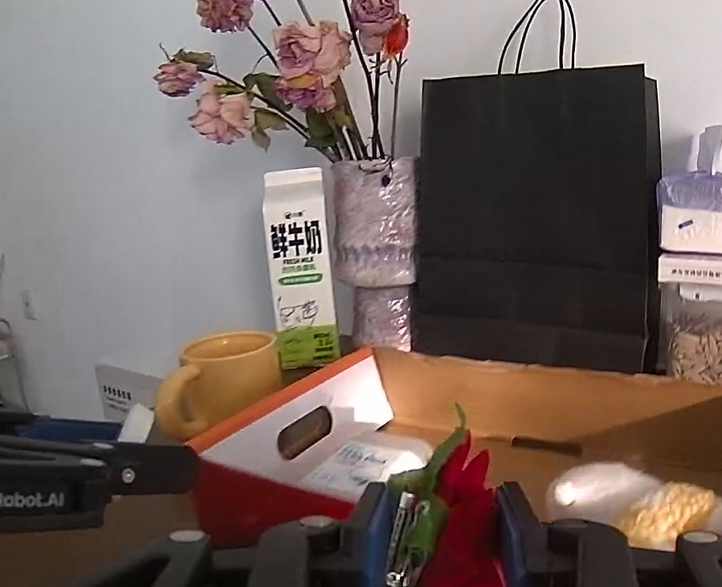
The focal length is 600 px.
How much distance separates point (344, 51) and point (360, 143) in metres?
0.121

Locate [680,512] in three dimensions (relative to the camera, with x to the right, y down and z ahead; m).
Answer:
(0.154, 0.105, 0.247)

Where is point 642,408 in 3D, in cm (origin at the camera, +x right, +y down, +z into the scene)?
(20.9, 8.3, 40.3)

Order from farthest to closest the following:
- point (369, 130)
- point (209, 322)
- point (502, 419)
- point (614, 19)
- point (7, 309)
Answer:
1. point (7, 309)
2. point (209, 322)
3. point (369, 130)
4. point (614, 19)
5. point (502, 419)

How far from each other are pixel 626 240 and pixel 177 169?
807 mm

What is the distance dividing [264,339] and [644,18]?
53.4 centimetres

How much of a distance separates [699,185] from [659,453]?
9.24 inches

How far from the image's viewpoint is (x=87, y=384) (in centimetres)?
141.2

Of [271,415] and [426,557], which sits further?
[271,415]

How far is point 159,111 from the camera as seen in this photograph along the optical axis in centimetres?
105.3

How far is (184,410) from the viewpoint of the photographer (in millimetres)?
499

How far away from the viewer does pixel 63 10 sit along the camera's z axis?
4.041 feet

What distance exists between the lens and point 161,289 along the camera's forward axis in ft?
3.730

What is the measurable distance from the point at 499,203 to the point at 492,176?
2.9cm

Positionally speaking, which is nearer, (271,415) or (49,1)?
(271,415)

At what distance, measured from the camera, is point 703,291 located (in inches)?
18.32

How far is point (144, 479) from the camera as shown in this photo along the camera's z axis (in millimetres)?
162

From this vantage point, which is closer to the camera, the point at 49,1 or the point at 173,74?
the point at 173,74

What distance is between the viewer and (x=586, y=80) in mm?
519

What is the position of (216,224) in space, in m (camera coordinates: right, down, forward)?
(-0.250, -0.120, 1.007)

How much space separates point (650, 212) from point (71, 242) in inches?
50.35

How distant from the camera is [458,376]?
48.3 centimetres

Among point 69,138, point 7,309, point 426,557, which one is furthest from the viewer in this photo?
point 7,309
